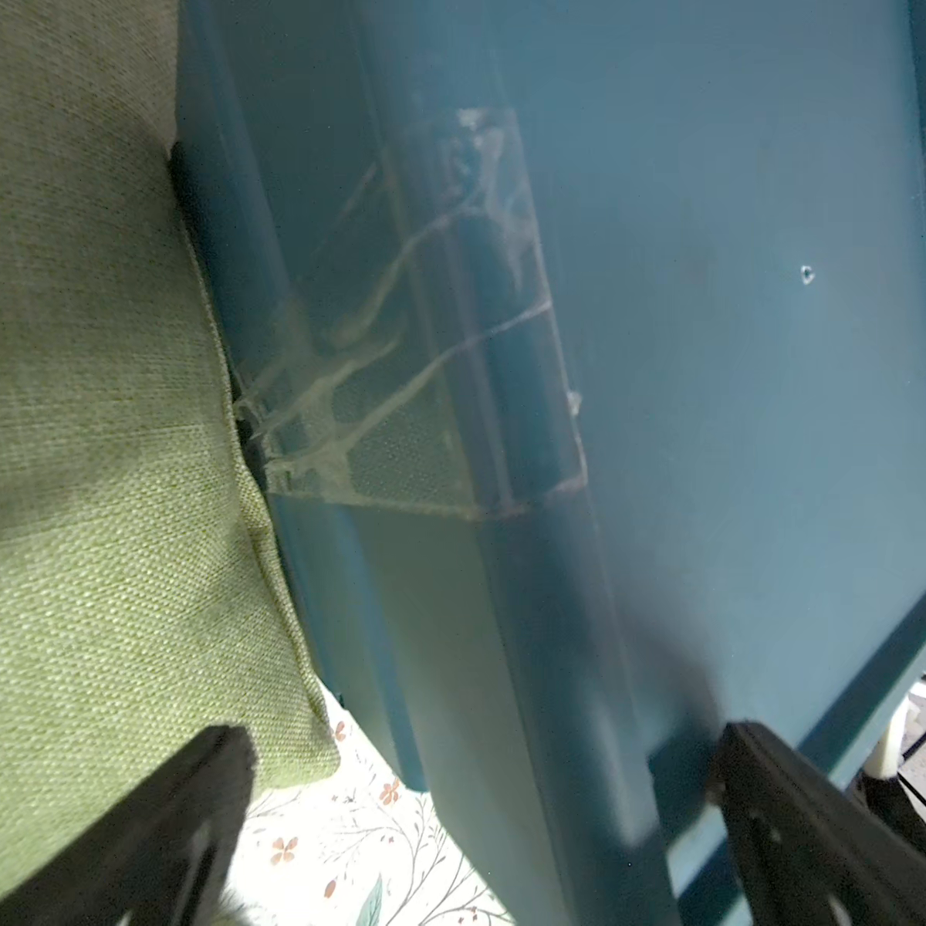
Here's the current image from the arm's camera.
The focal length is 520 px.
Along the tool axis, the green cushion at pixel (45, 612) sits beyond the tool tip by 3.5 cm.
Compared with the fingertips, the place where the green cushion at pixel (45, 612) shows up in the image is higher.
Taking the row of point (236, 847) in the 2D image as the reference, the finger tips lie above it.
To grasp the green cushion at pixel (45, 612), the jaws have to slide left.
